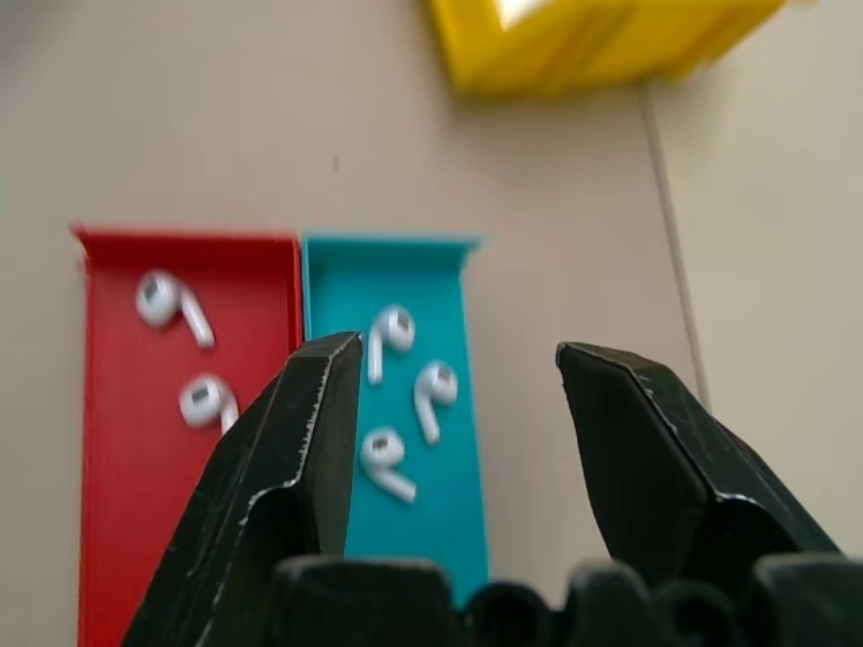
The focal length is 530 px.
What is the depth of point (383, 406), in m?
0.216
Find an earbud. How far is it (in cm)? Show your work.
Pixel: (163, 295)
Opposite edges: (138, 290), (205, 318)
Size in pixels = √((205 - 138)² + (318 - 290)²) = 73 px
Real size ≈ 2.6 cm
Depth = focal length × real size / size in pixels = 530 × 2.6 / 73 = 18.9 cm
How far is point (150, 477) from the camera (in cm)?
18.4
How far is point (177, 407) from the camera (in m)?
0.192
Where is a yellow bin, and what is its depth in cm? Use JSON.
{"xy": [504, 46], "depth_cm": 22.4}
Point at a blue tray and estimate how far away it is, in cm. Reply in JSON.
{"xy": [355, 276], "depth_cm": 22.0}
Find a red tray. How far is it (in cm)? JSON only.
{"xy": [144, 458], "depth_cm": 18.5}
